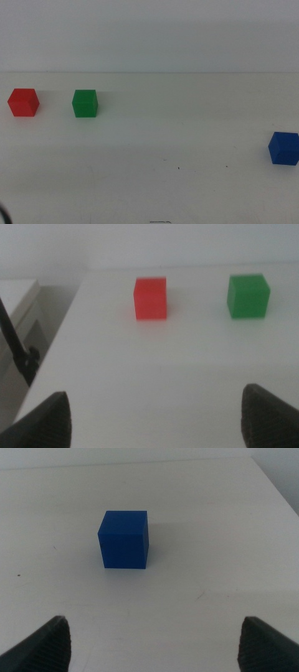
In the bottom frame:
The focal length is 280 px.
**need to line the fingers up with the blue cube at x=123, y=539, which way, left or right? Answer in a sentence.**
Measured against the claw, the blue cube at x=123, y=539 lies left.

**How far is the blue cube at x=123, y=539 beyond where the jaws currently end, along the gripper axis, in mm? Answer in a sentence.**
The remaining forward travel before the fingers are even with the blue cube at x=123, y=539 is 198 mm.

